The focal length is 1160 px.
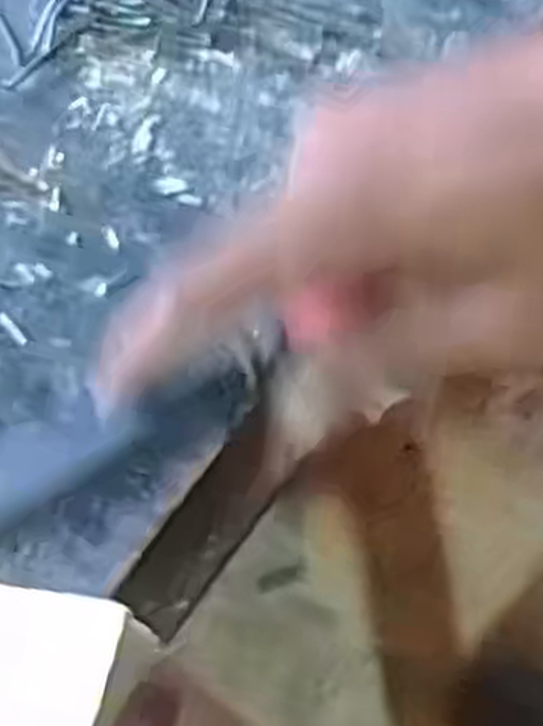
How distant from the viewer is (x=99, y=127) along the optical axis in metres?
0.62

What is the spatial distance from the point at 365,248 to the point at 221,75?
0.39 metres

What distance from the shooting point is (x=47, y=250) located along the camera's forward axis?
59.5 cm

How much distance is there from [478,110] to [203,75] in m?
0.39

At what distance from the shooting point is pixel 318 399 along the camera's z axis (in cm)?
29.6

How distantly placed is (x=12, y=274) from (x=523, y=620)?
3.090 feet

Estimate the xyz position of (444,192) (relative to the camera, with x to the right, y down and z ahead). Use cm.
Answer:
(3.9, -3.8, 26.0)

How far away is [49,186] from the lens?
60.4 centimetres

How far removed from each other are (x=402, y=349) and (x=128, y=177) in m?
0.35

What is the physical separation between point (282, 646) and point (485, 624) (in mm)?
242

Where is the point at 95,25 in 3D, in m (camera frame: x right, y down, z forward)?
(-0.098, -0.187, 0.626)

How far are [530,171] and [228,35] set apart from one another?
40.7cm

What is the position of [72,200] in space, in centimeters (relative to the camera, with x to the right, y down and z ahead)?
(-10.6, -8.6, 60.4)

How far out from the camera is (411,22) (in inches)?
25.40

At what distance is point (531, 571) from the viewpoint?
1.40m

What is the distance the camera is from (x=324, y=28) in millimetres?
639

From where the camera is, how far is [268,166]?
613mm

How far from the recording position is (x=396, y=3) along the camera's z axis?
646 mm
